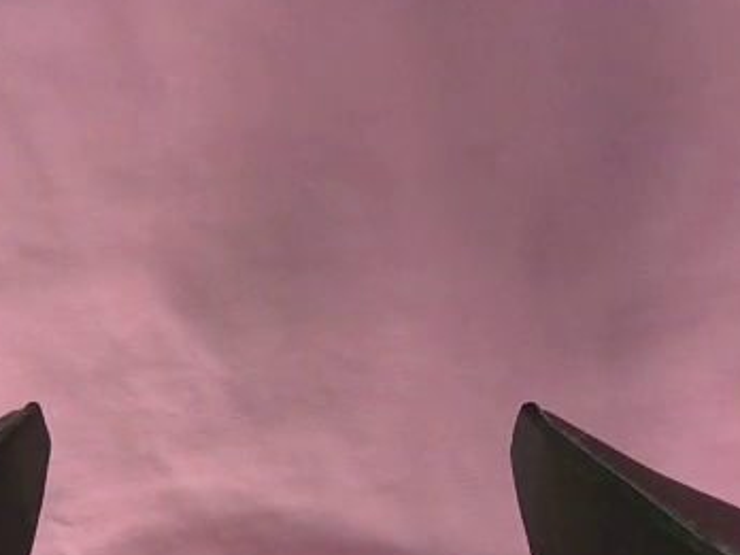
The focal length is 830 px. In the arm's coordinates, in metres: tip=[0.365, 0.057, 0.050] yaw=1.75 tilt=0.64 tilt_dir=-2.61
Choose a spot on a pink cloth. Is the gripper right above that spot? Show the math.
Pink cloth: at (477, 111)
Going straight down, the gripper lands at: (319, 368)
Gap right in the image ≈ 0.031 m
Gap up in the image ≈ 0.055 m
Image right, in the arm's axes = (cos(yaw), sin(yaw)) = (cos(1.75), sin(1.75)) = (-0.178, 0.984)
Image up, in the arm's axes = (-sin(yaw), cos(yaw)) = (-0.984, -0.178)
Move = gap right × image right + gap up × image up = 0.031 × (-0.178, 0.984) + 0.055 × (-0.984, -0.178) = (-0.060, 0.021) m
Goal = tip + move = (0.365, 0.057) + (-0.060, 0.021) = (0.305, 0.078) m
Distance to move = √((-0.060)² + 0.021²) = 0.064 m
Lined up (within 0.02 m)? 0.064 ≥ 0.02, so no
